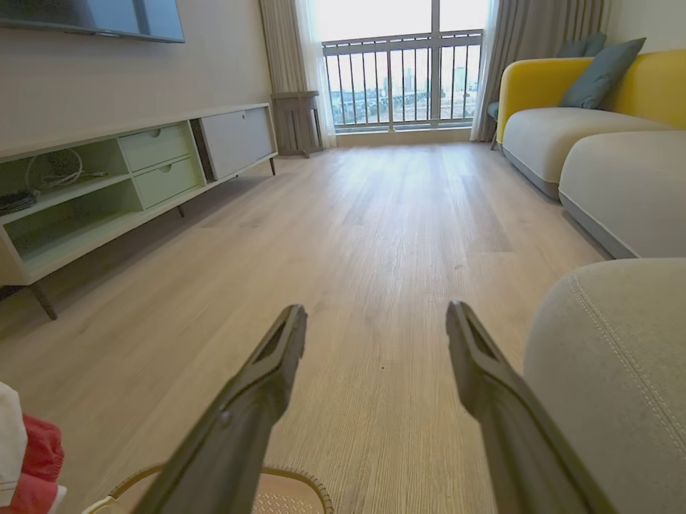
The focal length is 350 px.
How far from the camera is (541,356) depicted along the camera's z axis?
1.523ft

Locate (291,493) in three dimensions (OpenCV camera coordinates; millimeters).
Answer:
(-66, 303, 456)

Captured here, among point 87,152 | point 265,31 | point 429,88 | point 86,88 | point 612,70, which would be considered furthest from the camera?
point 429,88

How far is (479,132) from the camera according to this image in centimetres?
351.4

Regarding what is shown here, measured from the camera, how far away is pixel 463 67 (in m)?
3.72

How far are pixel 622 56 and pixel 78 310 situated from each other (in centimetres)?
304.1

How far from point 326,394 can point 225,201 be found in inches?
70.47

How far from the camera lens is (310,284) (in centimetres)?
122.6

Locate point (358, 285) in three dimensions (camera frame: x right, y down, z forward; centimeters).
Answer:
(5.3, 9.8, 118.1)

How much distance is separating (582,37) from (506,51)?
68.2 cm

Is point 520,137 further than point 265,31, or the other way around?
point 265,31

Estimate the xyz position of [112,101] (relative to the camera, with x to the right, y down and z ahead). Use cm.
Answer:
(-110.6, -75.2, 177.3)

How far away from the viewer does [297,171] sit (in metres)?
2.92

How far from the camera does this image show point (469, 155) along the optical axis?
2913 mm

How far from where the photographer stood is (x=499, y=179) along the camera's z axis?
2168 millimetres

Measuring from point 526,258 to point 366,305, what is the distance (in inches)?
24.21

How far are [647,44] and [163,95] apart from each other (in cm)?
326.7

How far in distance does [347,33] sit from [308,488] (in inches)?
167.17

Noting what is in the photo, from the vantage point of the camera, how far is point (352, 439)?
67.0 cm

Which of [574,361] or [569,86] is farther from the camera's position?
[569,86]

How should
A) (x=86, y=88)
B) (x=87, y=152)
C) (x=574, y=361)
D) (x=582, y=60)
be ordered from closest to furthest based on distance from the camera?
(x=574, y=361), (x=87, y=152), (x=86, y=88), (x=582, y=60)

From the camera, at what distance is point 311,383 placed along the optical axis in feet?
2.67

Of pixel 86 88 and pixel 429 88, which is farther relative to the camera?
pixel 429 88
